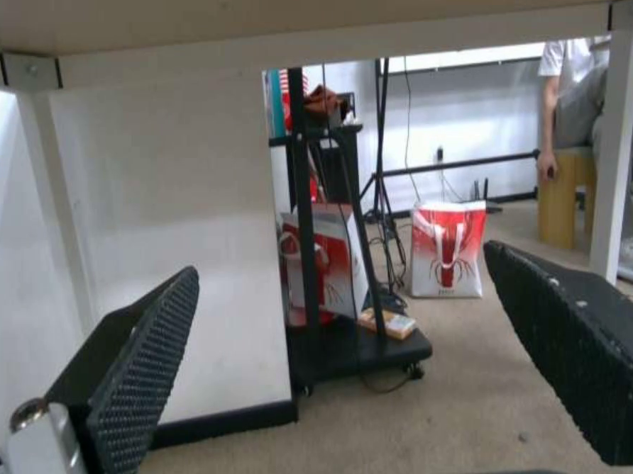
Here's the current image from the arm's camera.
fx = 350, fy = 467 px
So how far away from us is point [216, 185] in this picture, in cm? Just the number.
80.5
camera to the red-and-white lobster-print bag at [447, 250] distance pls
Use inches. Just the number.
56.2
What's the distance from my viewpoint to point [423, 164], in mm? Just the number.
3071
